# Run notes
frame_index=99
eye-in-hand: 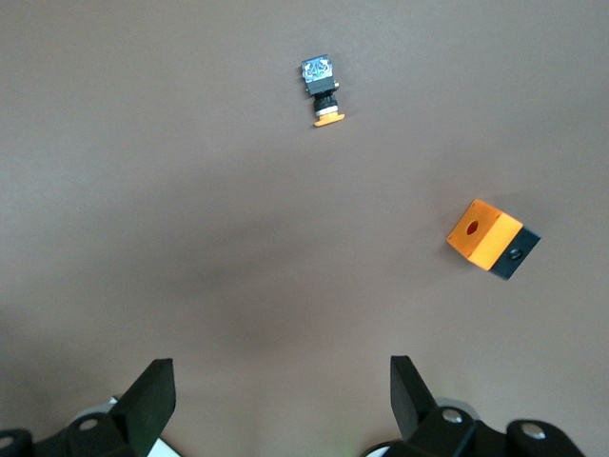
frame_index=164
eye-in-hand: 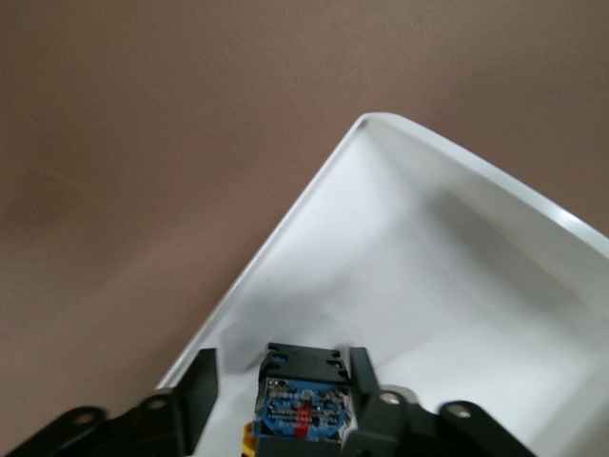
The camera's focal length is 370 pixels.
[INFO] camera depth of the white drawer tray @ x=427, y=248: 16.3 cm
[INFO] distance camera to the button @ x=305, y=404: 14.1 cm
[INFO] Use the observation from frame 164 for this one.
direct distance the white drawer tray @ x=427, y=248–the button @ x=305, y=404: 8.3 cm
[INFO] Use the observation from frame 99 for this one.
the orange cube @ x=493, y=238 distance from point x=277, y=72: 34.0 cm
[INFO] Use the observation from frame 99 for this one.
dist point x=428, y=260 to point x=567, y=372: 33.4 cm
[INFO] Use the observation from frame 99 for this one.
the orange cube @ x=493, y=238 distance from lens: 45.7 cm
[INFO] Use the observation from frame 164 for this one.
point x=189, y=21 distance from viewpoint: 27.2 cm
